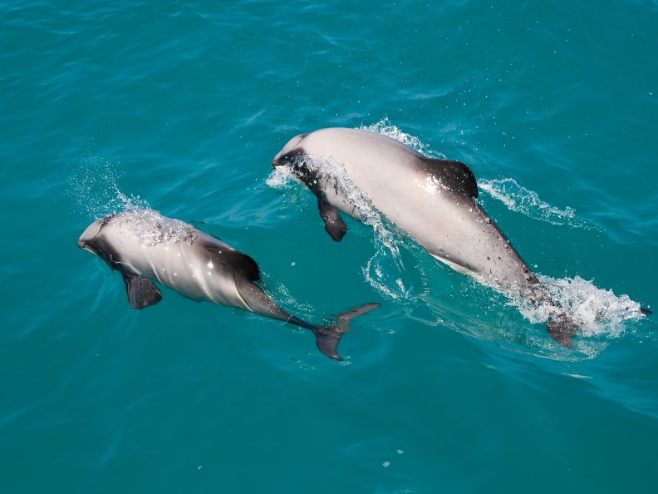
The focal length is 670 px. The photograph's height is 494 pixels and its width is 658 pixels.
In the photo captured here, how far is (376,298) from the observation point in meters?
11.6

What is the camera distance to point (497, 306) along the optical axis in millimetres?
11566

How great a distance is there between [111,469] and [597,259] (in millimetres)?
9131

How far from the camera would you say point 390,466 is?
29.4ft

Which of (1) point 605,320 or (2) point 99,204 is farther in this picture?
(2) point 99,204

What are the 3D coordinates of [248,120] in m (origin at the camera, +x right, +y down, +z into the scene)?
(-1.96, -3.10, 16.47)

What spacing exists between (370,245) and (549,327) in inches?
142

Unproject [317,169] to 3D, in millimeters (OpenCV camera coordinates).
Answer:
(-224, -1576, 13603)

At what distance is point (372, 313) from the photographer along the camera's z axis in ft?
37.1

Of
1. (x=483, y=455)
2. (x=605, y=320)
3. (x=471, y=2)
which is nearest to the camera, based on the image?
(x=483, y=455)

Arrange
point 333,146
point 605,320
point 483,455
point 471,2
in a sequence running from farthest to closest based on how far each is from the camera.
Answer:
1. point 471,2
2. point 333,146
3. point 605,320
4. point 483,455

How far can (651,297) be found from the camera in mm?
11716

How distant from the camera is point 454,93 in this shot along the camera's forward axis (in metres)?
16.7

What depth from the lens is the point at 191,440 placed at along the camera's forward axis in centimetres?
979

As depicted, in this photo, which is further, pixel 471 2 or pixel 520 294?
pixel 471 2

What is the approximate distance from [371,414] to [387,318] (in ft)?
6.63

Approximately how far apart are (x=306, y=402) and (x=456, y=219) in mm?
4402

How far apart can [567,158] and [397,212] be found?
4.93 m

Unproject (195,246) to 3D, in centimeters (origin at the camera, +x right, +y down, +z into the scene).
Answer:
(-231, -1, 1172)

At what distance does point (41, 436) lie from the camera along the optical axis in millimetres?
10284

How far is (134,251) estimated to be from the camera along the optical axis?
12191mm

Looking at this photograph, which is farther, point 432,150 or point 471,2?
point 471,2

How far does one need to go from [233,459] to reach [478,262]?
5.45 m
